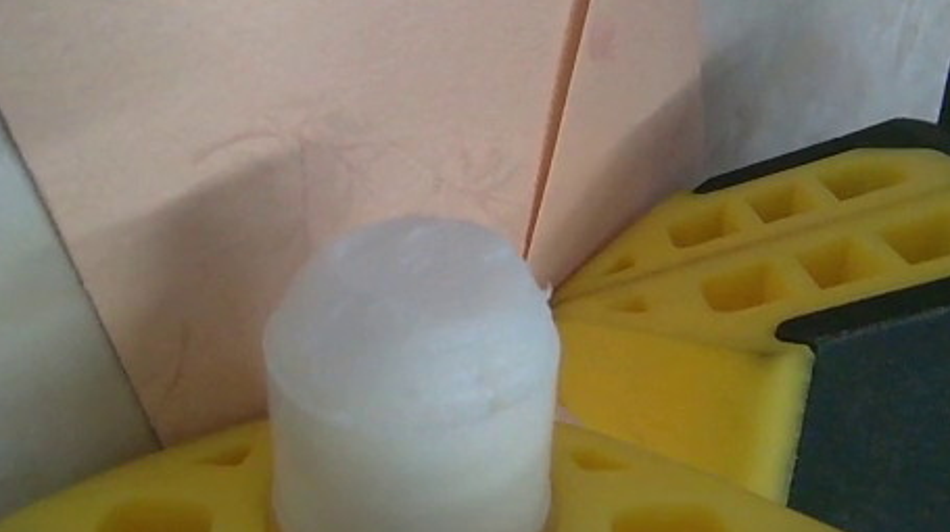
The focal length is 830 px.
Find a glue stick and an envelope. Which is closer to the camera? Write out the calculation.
Glue stick: at (410, 343), depth: about 5.7 cm
Envelope: at (429, 9), depth: about 10.1 cm
Compare the depths: 5.7 < 10.1
Closer: glue stick
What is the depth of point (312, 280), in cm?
6.2
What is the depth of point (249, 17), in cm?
8.4
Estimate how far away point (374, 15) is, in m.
0.095
